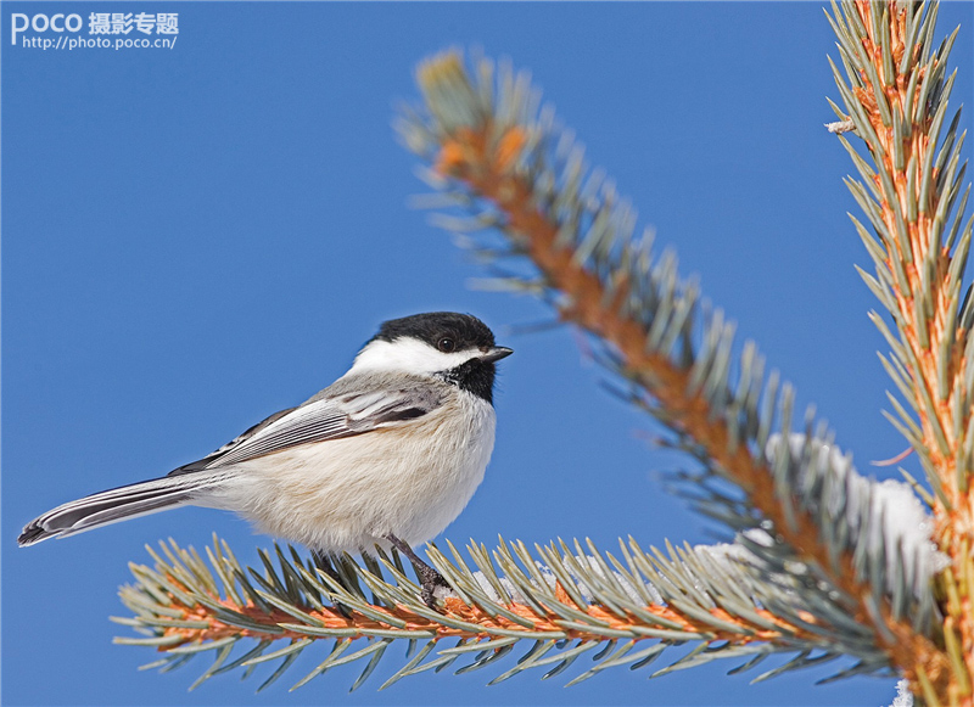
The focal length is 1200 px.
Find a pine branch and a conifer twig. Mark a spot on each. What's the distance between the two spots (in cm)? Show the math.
Pine branch: pixel (485, 613), depth: about 32.7 cm
Conifer twig: pixel (634, 315), depth: about 23.8 cm
Offset in the image plane: about 8.4 cm
Depth offset = 32.7 - 23.8 = 8.9 cm
Distance = sqrt(offset in the image plane^2 + depth offset^2) = sqrt(8.4^2 + 8.9^2) = 12.2 cm
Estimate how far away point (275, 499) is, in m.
0.483
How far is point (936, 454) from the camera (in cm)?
27.8
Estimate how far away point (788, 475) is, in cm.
24.9
